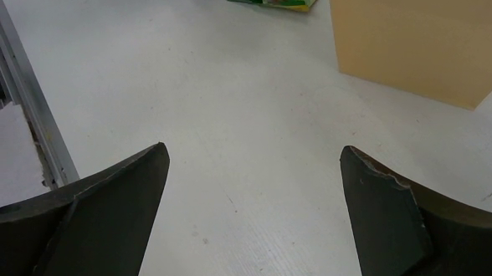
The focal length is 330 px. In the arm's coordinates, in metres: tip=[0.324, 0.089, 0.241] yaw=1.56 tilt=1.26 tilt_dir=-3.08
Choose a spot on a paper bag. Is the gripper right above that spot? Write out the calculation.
Paper bag: at (433, 24)
Where the gripper would land: (309, 204)
Error right in the picture ≈ 0.112 m
Error up in the picture ≈ 0.112 m
Picture right, in the arm's axes = (cos(yaw), sin(yaw)) = (cos(1.56), sin(1.56)) = (0.011, 1.000)
Picture up, in the arm's axes = (-sin(yaw), cos(yaw)) = (-1.000, 0.011)
Move = error right × picture right + error up × picture up = 0.112 × (0.011, 1.000) + 0.112 × (-1.000, 0.011) = (-0.111, 0.113) m
New position = tip + move = (0.324, 0.089) + (-0.111, 0.113) = (0.213, 0.202) m
Distance to move = √((-0.111)² + 0.113²) = 0.158 m
Lined up (within 0.02 m)? 0.158 ≥ 0.02, so no
